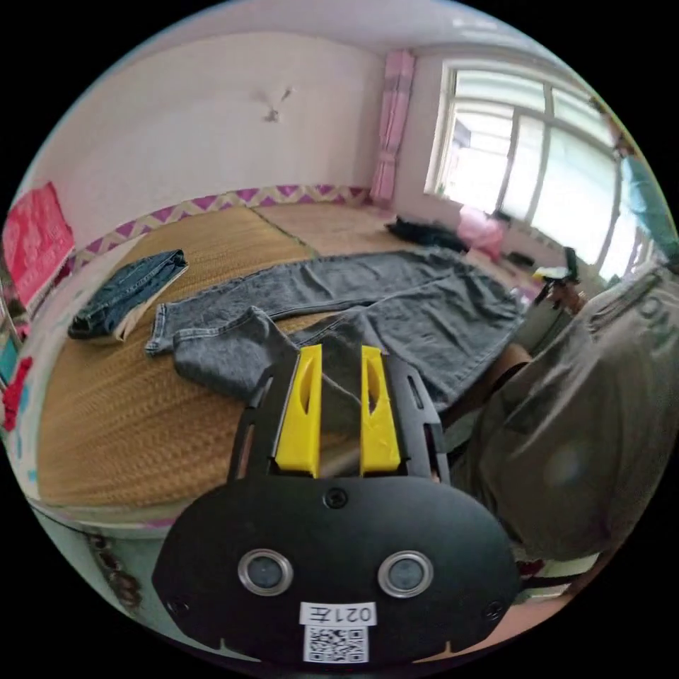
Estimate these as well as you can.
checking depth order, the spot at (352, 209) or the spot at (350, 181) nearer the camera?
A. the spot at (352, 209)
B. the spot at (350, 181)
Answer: A
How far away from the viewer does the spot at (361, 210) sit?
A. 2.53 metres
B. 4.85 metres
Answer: A
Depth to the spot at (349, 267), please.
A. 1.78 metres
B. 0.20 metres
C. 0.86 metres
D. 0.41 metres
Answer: C
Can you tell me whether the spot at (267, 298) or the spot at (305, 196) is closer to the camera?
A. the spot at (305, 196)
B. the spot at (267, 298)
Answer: B
